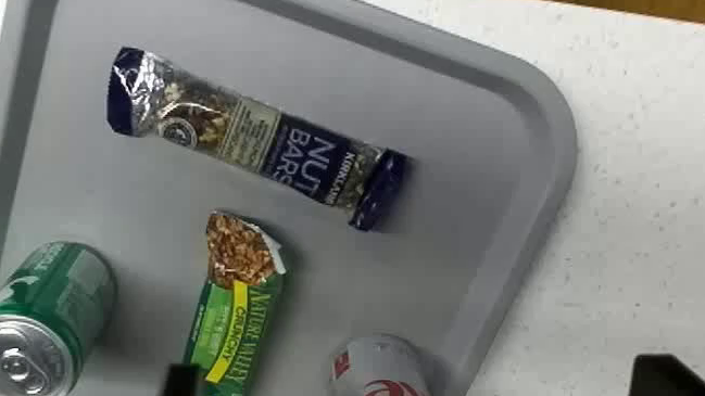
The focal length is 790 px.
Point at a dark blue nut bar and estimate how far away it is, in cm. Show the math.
Pixel: (170, 103)
Edges: (109, 82), (395, 197)
Size in the image = sqrt((395 - 109)**2 + (197 - 82)**2) = 308 px
Real size ~ 16.3 cm
Distance = focal length * real size / size in the image = 790 * 16.3 / 308 = 41.8 cm
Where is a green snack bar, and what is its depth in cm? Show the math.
Pixel: (242, 288)
Edges: (194, 314), (266, 327)
Size in the image = sqrt((266 - 194)**2 + (327 - 314)**2) = 73 px
Real size ~ 4.1 cm
Distance = focal length * real size / size in the image = 790 * 4.1 / 73 = 44.4 cm
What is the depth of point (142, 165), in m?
0.44
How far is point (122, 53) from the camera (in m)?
0.41
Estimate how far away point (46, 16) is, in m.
0.41
